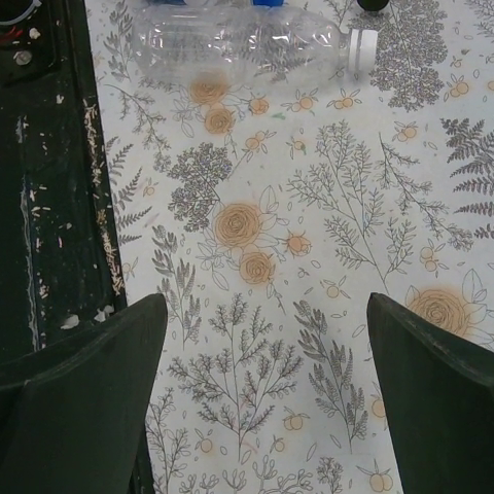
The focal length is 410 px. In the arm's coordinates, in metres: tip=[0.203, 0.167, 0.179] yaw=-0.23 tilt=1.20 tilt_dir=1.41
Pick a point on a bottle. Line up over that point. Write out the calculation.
Bottle: at (254, 45)
Spot straight below the gripper: (305, 345)
Offset right in the image ≈ -0.042 m
Offset up in the image ≈ 0.284 m
Image right, in the arm's axes = (cos(yaw), sin(yaw)) = (cos(-0.23), sin(-0.23)) = (0.974, -0.228)
Image up, in the arm's axes = (-sin(yaw), cos(yaw)) = (0.228, 0.974)
Move = offset right × image right + offset up × image up = -0.042 × (0.974, -0.228) + 0.284 × (0.228, 0.974) = (0.024, 0.286) m
Goal = tip + move = (0.203, 0.167) + (0.024, 0.286) = (0.227, 0.453) m
Distance to move = √(0.024² + 0.286²) = 0.287 m
Already lined up (within 0.02 m)? 0.287 ≥ 0.02, so no
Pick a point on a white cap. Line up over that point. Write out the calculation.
White cap: at (362, 38)
Spot straight below the gripper: (305, 345)
Offset right in the image ≈ 0.056 m
Offset up in the image ≈ 0.230 m
Image right, in the arm's axes = (cos(yaw), sin(yaw)) = (cos(-0.23), sin(-0.23)) = (0.974, -0.228)
Image up, in the arm's axes = (-sin(yaw), cos(yaw)) = (0.228, 0.974)
Move = offset right × image right + offset up × image up = 0.056 × (0.974, -0.228) + 0.230 × (0.228, 0.974) = (0.107, 0.211) m
Goal = tip + move = (0.203, 0.167) + (0.107, 0.211) = (0.310, 0.378) m
Distance to move = √(0.107² + 0.211²) = 0.237 m
Already lined up (within 0.02 m)? 0.237 ≥ 0.02, so no
